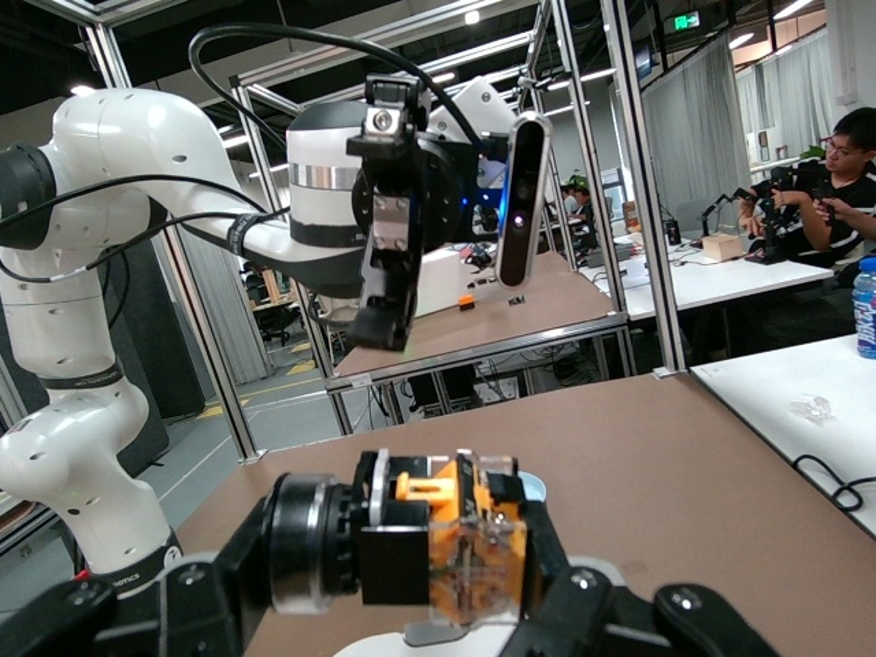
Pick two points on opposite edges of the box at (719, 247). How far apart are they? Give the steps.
Real size ~ 17.2 cm
Edge pixels: (703, 251), (740, 242)
Size in the image = sqrt((740 - 703)**2 + (251 - 242)**2) = 38 px
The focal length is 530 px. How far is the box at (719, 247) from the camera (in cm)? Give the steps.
Distance from the camera = focal length * real size / size in the image = 530 * 17.2 / 38 = 239.9 cm
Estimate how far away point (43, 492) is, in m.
0.65
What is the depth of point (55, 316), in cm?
66.5
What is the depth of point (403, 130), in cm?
26.4
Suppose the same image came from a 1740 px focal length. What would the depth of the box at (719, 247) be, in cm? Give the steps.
Distance from the camera = focal length * real size / size in the image = 1740 * 17.2 / 38 = 787.6 cm
